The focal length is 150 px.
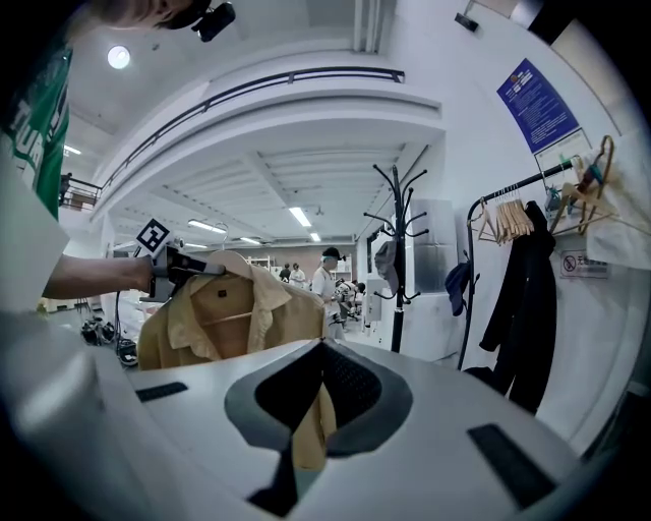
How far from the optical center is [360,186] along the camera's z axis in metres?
2.573

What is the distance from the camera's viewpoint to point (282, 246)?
475.5cm

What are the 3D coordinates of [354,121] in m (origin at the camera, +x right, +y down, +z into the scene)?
(0.238, -1.155, 0.976)

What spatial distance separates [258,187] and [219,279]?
8.919ft

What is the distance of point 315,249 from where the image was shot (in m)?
4.685

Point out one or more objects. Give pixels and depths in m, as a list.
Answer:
- shirt (229, 315): 0.303 m

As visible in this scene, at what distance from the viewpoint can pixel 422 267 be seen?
0.936 meters

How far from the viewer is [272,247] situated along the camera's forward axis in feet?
15.916

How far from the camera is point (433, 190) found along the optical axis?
4.061ft

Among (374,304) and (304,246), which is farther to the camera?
(304,246)

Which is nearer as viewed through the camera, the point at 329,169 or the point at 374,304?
the point at 374,304

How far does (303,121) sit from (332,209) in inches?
103.56

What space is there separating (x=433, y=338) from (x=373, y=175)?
91.06 inches

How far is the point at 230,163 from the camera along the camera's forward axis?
168.0 centimetres

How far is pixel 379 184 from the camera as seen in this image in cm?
245.4

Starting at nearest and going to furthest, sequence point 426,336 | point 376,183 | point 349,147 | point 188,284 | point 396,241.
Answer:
point 188,284
point 396,241
point 426,336
point 349,147
point 376,183

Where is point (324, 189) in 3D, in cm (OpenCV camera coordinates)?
(-0.3, -137.0, 269.0)

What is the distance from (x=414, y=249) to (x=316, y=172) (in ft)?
6.224
